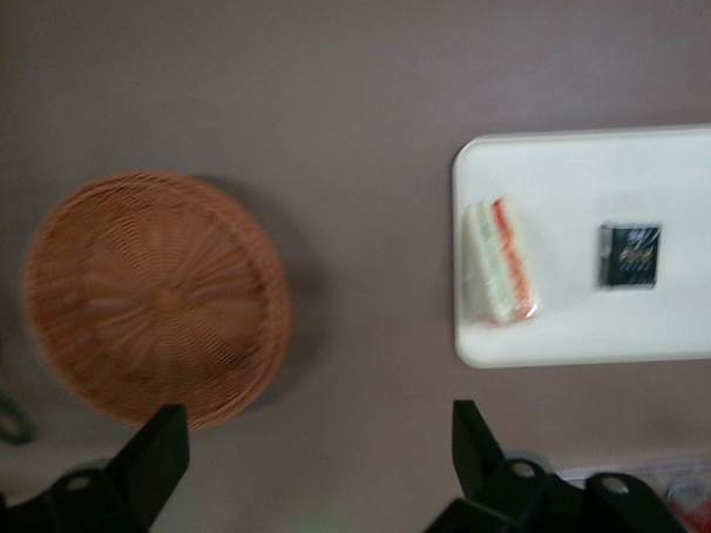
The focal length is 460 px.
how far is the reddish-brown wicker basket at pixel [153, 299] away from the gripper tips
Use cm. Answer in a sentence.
Measured at the fingertips, my distance to the reddish-brown wicker basket is 44.5 centimetres.
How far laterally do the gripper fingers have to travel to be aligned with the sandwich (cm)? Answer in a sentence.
The horizontal offset in the image from the tool tip to the sandwich is 14.8 centimetres to the right.
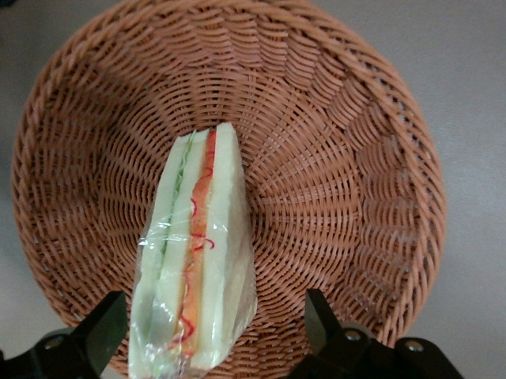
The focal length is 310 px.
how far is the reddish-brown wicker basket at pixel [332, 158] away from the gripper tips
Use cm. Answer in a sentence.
Measured at the fingertips, my distance to the reddish-brown wicker basket at pixel [332, 158] is 11.7 centimetres.
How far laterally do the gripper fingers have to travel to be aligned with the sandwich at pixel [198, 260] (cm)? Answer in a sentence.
The horizontal offset in the image from the tool tip to the sandwich at pixel [198, 260] is 1.7 centimetres to the left.
